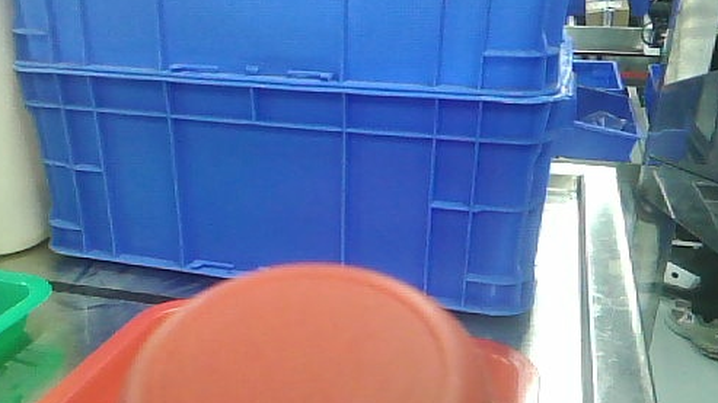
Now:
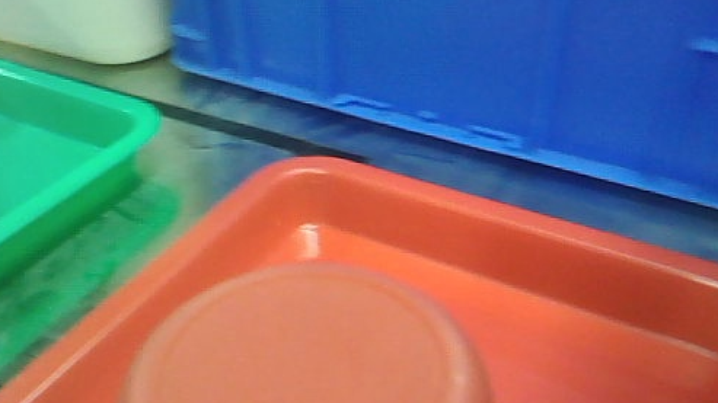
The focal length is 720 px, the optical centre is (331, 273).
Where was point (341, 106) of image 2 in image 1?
[196, 269]
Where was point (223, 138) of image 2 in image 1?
[100, 301]
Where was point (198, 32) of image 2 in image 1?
[73, 223]
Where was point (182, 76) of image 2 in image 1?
[59, 259]
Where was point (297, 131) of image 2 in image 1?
[162, 291]
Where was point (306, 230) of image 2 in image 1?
hidden
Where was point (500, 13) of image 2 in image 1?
[305, 194]
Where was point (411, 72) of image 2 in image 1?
[247, 238]
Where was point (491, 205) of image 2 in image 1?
hidden
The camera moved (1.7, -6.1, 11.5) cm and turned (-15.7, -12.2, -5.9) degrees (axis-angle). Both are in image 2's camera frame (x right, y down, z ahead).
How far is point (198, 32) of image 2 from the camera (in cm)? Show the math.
Match in image 1: (73, 223)
Lens distortion: small
Without the rotation = (73, 223) rotated by (15.7, 12.2, 5.9) degrees = (243, 4)
Parallax in x = 243 − 198 = 45 px
Pixels from centre = 243 − 331 = -88 px
Depth = (focal length × move right − pixels from centre × move ahead) / parallax = (720 × 1.7 − (-88) × 11.5) / 45 = (1224 − (-1012)) / 45 = 2236 / 45 = 49.7 cm
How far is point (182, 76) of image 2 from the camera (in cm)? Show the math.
Match in image 1: (59, 259)
Lens distortion: small
Without the rotation = (59, 259) rotated by (15.7, 12.2, 5.9) degrees = (228, 41)
Parallax in x = 228 − 182 = 46 px
Pixels from centre = 228 − 331 = -103 px
Depth = (focal length × move right − pixels from centre × move ahead) / parallax = (720 × 1.7 − (-103) × 11.5) / 46 = (1224 − (-1184.5)) / 46 = 2408.5 / 46 = 52.4 cm
